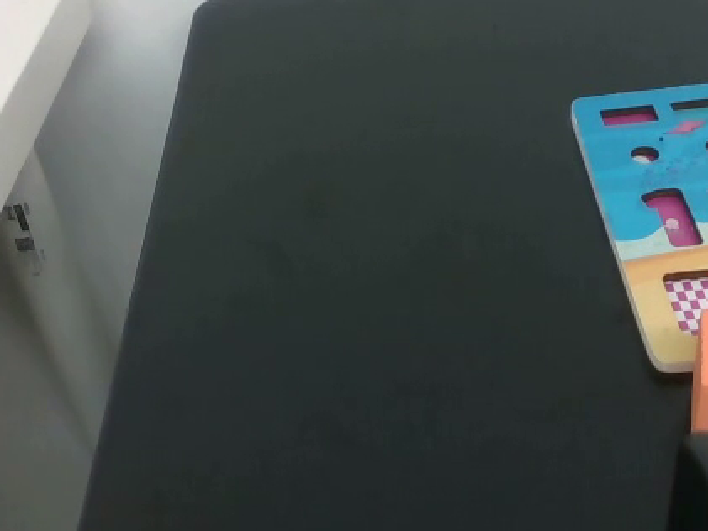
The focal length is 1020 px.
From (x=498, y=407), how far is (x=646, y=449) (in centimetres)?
5.1

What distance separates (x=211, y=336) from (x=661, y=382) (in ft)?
0.557

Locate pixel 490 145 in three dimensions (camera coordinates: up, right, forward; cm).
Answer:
(5.8, 6.5, 48.7)

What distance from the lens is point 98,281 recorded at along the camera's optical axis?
810 millimetres

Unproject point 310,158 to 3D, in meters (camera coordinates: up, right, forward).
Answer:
(0.052, -0.021, 0.493)

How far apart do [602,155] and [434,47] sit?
0.455 ft

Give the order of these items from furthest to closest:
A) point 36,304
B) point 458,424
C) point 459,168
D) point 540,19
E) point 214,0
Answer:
point 36,304 > point 214,0 > point 540,19 > point 459,168 > point 458,424

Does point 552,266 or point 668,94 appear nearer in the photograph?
point 552,266

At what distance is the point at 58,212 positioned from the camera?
704 millimetres

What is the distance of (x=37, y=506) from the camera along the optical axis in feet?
2.957

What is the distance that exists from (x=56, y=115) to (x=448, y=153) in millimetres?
346

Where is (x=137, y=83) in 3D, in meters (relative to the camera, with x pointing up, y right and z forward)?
(0.125, -0.148, 0.699)

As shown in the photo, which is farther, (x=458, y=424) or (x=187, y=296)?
(x=187, y=296)

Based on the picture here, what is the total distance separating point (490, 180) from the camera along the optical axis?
1.525 feet

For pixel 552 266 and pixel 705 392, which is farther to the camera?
pixel 552 266

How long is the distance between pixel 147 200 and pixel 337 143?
30.0cm

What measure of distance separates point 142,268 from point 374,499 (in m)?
0.163

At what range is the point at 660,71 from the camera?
521 mm

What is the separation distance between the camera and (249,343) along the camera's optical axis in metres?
0.398

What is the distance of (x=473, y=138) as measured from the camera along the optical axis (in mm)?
492

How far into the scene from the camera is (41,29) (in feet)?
1.919

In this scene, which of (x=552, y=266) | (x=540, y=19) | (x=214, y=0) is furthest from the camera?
(x=214, y=0)

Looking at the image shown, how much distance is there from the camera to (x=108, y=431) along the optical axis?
369 millimetres
